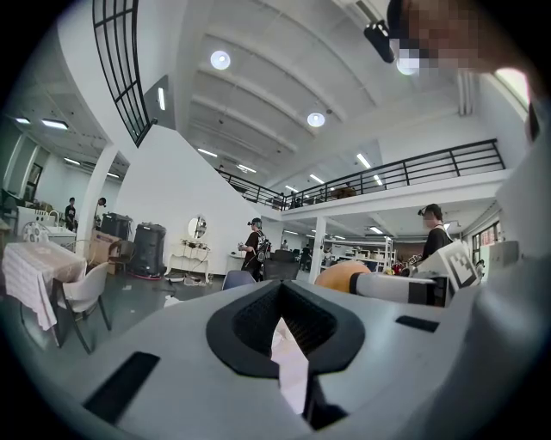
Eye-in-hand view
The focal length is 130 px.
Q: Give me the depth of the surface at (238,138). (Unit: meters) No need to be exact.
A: 5.40 meters
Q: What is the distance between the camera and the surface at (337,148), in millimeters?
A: 4160 millimeters
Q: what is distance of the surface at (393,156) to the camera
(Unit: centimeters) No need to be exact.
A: 260 centimeters
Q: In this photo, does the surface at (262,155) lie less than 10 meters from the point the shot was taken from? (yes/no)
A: yes
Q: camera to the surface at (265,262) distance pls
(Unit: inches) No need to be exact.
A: 66 inches
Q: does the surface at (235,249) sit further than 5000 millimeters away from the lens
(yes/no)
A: no
